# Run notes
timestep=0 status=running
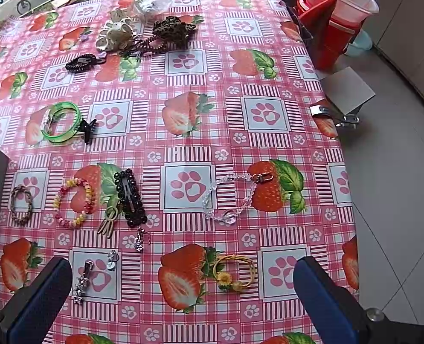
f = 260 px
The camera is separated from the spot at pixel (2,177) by 337 mm.
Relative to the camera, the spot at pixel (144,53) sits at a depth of 466 mm.
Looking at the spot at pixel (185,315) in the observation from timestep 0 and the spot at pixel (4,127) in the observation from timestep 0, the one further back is the spot at pixel (4,127) in the observation from timestep 0.
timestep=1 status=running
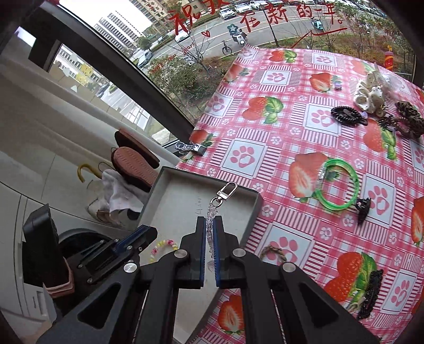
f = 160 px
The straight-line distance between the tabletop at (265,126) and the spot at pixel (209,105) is 158 mm.
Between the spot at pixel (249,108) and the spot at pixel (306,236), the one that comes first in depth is the spot at pixel (306,236).
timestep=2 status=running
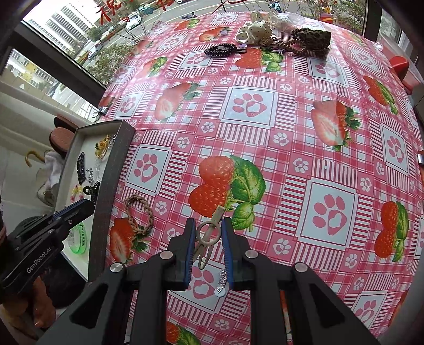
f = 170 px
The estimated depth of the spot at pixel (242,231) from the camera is 174 mm.
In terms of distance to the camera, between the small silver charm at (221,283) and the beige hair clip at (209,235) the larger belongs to the small silver charm.
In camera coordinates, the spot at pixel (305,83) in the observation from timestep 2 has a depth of 203 mm.
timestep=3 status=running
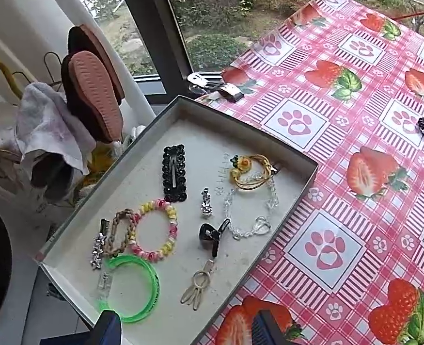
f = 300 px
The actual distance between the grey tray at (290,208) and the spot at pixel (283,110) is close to 169 mm.
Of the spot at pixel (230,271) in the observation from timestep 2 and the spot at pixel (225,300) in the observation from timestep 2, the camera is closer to the spot at pixel (230,271) in the observation from timestep 2.
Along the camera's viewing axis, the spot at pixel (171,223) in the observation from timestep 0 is 340 mm out.
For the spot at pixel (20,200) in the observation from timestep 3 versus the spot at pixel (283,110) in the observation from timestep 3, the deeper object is the spot at pixel (20,200) in the observation from timestep 3.
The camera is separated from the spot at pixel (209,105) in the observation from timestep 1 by 374 mm.
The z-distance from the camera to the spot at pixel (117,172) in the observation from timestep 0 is 358 mm.
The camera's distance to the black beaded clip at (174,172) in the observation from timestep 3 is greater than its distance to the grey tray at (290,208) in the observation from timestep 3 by 67 mm.
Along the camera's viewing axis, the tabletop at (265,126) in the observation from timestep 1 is 289 mm out.
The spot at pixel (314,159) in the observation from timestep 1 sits 221 mm from the camera.
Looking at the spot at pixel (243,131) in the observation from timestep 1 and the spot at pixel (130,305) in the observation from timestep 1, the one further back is the spot at pixel (243,131) in the observation from timestep 1.
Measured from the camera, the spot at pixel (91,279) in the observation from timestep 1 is 111 mm away.
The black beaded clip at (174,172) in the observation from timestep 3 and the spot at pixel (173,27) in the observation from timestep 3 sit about 614 mm from each other.
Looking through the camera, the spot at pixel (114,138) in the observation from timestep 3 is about 662 mm away.
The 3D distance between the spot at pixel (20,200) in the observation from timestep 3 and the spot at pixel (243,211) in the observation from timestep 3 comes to 841 mm.
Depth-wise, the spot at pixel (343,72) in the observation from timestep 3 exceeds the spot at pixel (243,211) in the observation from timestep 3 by 101 mm.
